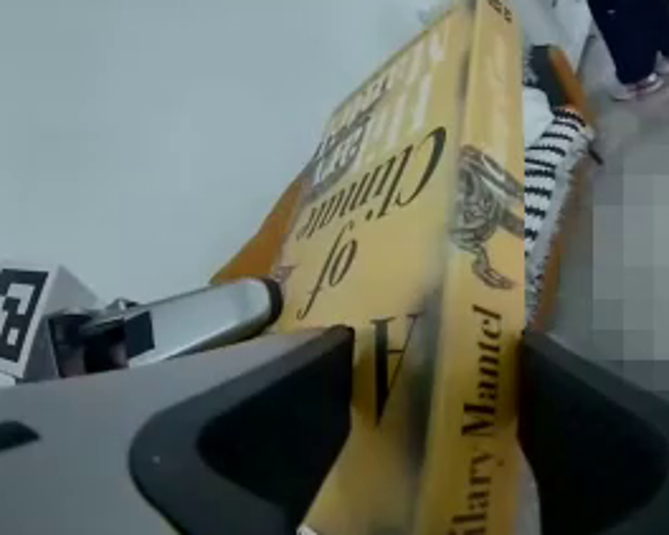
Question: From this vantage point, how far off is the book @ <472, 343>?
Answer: 92 millimeters.

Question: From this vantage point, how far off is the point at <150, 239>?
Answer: 985 millimeters.

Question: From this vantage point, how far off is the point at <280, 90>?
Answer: 1125 millimeters.

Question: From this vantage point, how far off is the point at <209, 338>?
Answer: 186 millimeters.

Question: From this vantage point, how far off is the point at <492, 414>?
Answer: 90 millimeters.

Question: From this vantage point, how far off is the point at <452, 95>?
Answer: 106 millimeters.

